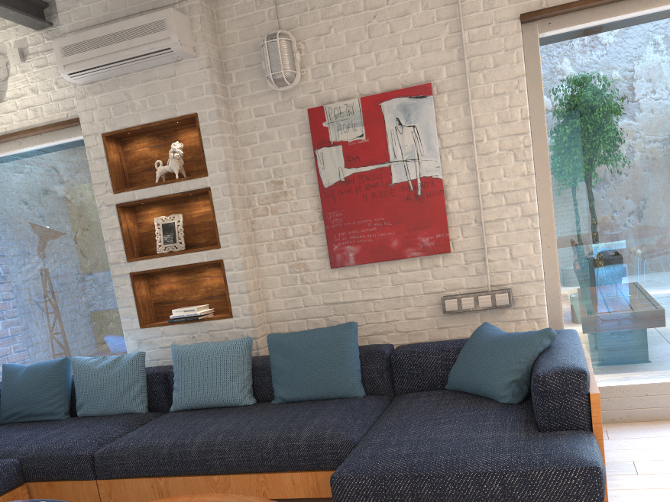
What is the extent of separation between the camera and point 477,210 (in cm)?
391

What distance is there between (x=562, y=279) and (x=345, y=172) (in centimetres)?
142

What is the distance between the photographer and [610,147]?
3773mm

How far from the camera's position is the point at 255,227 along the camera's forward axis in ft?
14.2

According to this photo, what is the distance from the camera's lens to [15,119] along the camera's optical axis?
4.80 meters

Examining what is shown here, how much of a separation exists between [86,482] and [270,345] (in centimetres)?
121

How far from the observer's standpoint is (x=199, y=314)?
14.0 feet

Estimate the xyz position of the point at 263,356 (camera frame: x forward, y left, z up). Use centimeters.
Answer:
(397, 43, -63)

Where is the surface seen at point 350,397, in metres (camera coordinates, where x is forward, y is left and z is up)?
(3.53, -0.08, -0.79)

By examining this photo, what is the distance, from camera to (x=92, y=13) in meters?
4.37

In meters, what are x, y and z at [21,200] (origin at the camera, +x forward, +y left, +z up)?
(4.96, 2.25, 0.35)

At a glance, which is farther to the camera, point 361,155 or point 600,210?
point 361,155

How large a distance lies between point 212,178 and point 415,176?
1.23 meters

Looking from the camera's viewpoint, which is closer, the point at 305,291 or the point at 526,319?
the point at 526,319

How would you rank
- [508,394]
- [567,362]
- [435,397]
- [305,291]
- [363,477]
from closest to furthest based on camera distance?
[363,477] < [567,362] < [508,394] < [435,397] < [305,291]

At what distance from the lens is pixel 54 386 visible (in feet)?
13.7

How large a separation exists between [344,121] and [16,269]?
8.97ft

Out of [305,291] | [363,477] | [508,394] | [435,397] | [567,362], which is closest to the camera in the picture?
[363,477]

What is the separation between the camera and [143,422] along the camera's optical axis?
152 inches

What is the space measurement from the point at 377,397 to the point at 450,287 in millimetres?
842

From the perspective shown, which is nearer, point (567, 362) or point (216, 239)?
point (567, 362)

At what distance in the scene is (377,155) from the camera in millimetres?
4033

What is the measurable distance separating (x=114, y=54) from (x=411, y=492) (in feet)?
10.1
